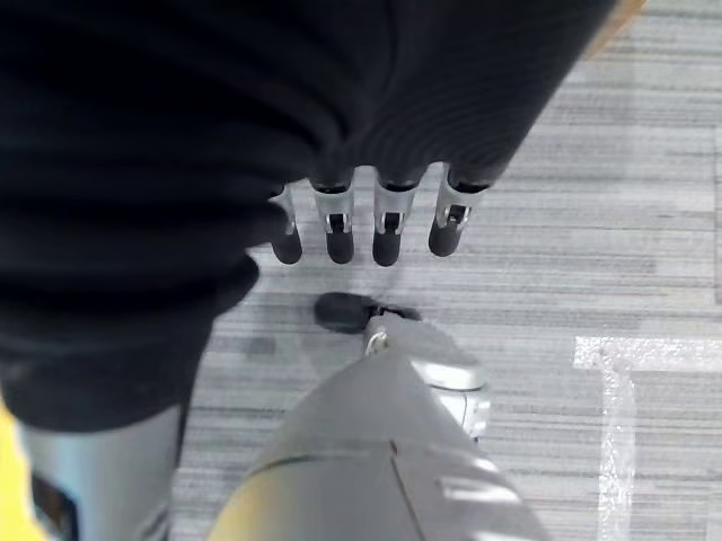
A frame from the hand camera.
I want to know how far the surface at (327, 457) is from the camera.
About 13.3 cm.
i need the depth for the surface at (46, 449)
About 9.9 cm.
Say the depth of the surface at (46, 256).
About 7.6 cm.
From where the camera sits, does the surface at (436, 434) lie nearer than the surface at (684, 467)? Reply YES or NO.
YES.
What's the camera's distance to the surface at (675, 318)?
About 55.3 cm.
